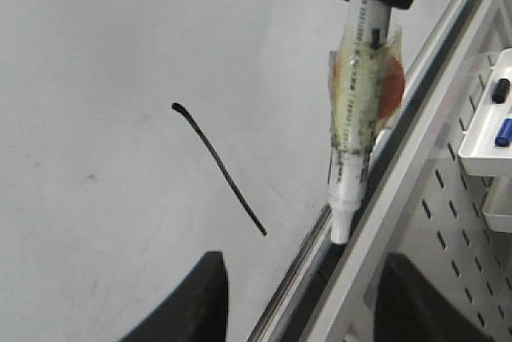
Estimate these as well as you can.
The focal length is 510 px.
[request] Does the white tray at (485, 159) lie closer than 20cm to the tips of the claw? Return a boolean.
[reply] False
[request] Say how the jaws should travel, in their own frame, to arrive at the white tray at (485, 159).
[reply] 18.7cm right, 12.6cm down, 37.8cm forward
